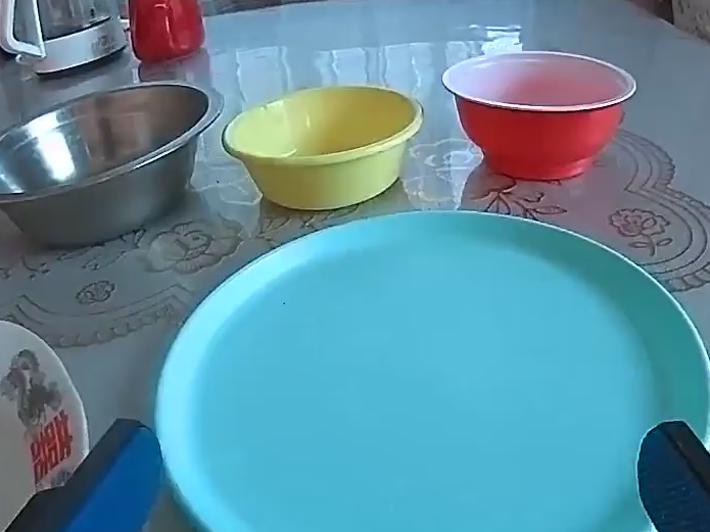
How wide should I open the fingers to get around the red bowl at <540, 124>? (Unit: centimeters) Round it.

About 9 cm

For the teal plate at <433, 409> and the red cup at <164, 18>, which is farther from the camera?

The red cup

the white electric kettle at <60, 6> or the red bowl at <540, 124> nearer to camera

The red bowl

